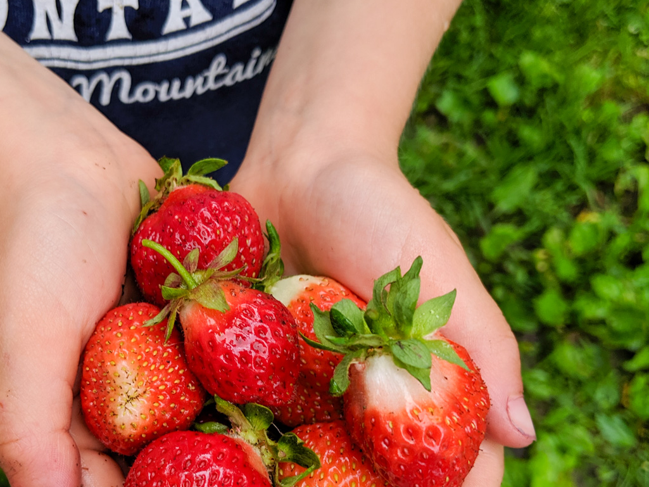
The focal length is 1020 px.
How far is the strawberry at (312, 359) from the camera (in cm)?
24.3
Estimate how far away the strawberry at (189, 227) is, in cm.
23.9
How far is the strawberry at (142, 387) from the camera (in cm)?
23.2
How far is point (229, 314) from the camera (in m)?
0.224
